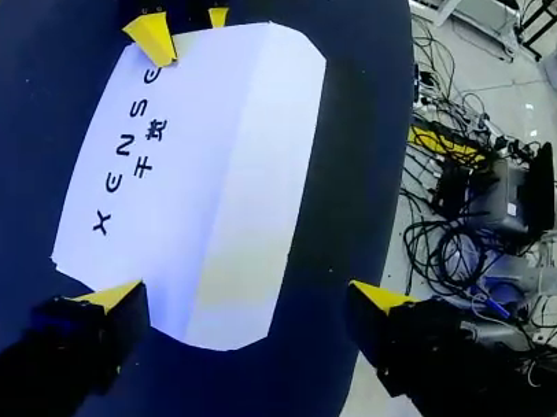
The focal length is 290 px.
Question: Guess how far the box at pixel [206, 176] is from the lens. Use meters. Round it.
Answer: Approximately 0.14 meters

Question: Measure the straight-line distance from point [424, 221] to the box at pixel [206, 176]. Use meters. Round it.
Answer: Approximately 0.95 meters

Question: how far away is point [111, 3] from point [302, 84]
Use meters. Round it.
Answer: Approximately 0.28 meters

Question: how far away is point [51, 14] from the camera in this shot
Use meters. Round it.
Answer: Approximately 0.23 meters

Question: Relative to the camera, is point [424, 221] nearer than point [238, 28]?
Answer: No

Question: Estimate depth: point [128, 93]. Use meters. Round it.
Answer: Approximately 0.17 meters

